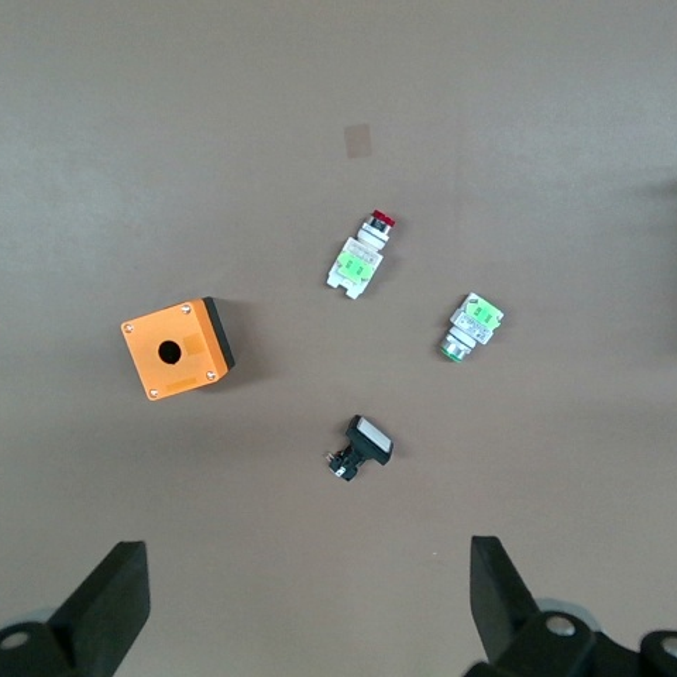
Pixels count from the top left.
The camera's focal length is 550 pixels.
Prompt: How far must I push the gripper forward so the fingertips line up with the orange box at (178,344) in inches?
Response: 13.0 inches

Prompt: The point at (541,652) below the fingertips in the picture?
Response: yes

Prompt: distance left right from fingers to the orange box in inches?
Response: 5.6 inches left

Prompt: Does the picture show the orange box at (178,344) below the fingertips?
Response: no

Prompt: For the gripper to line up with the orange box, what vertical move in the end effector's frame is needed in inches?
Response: 1.3 inches up

